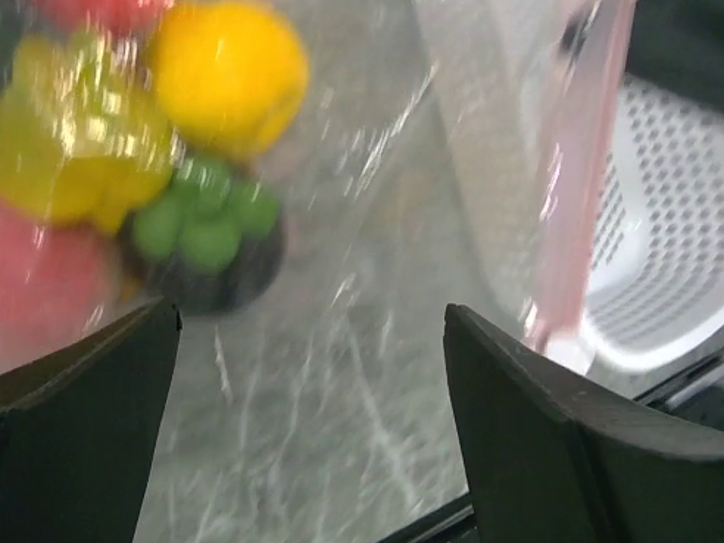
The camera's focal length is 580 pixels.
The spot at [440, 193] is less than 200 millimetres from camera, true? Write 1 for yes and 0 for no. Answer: 0
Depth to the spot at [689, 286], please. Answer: Maybe 43.8 centimetres.
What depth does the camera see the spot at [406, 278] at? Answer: Roughly 36.1 centimetres.
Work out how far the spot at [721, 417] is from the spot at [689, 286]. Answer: The distance is about 19.0 centimetres.
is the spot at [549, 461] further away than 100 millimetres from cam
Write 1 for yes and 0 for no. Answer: 0
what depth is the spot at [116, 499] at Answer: Approximately 10.9 centimetres.
